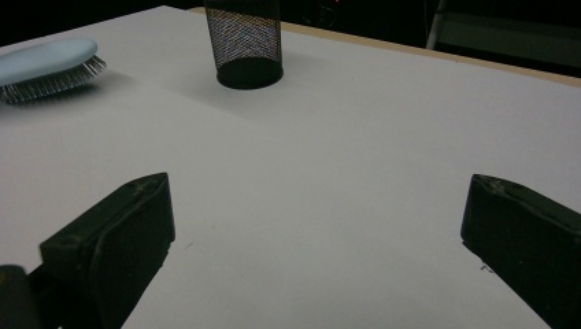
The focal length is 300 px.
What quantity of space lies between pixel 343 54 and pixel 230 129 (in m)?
0.223

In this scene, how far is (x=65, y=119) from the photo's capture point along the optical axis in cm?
30.7

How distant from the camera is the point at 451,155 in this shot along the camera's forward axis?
0.819ft

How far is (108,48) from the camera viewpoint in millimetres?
458

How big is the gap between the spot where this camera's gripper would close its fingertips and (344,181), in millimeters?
122

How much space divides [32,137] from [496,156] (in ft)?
1.390

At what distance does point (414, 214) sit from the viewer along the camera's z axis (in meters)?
0.205

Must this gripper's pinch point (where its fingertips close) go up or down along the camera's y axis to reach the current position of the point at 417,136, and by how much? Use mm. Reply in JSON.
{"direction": "up", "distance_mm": 32}

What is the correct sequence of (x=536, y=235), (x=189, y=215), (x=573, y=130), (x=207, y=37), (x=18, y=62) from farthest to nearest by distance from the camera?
(x=207, y=37) → (x=18, y=62) → (x=573, y=130) → (x=189, y=215) → (x=536, y=235)

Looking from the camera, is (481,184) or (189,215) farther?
(189,215)

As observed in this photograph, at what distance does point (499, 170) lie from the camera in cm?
23.5

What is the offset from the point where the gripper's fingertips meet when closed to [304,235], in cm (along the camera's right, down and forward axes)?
(0.1, 4.0, 8.2)

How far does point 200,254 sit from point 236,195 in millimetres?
52

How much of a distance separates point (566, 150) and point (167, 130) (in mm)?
356

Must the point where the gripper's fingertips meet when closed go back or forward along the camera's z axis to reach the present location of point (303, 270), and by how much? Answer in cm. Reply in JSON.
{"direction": "forward", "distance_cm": 6.3}

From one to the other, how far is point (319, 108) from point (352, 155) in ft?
0.261

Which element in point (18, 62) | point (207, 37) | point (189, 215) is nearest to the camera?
point (189, 215)

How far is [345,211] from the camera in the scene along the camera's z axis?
8.18 inches

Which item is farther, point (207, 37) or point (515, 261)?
point (207, 37)

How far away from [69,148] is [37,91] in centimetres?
11.8

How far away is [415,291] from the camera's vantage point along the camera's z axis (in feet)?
0.540

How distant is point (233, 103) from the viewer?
32.3 cm

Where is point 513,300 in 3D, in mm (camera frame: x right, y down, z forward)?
(121, 74, 160)

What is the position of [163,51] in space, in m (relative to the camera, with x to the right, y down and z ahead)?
(-0.189, -0.168, 0.444)

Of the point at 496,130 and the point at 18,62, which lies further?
the point at 18,62

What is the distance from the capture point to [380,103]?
0.315m

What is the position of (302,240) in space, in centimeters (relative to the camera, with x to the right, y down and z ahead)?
(0.8, 4.9, 19.1)
